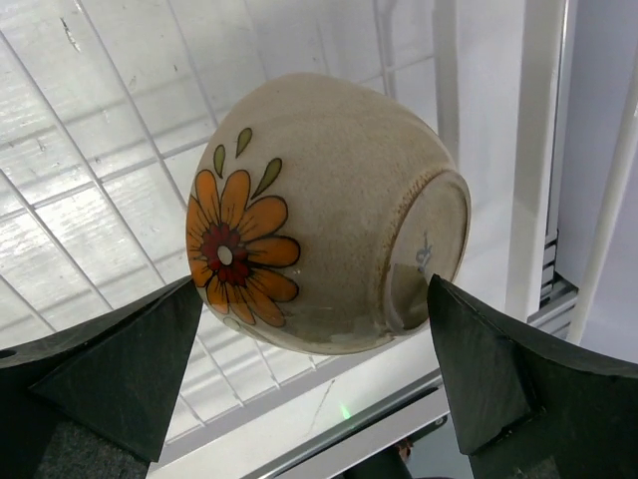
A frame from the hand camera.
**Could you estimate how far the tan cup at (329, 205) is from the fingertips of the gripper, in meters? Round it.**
Roughly 0.05 meters

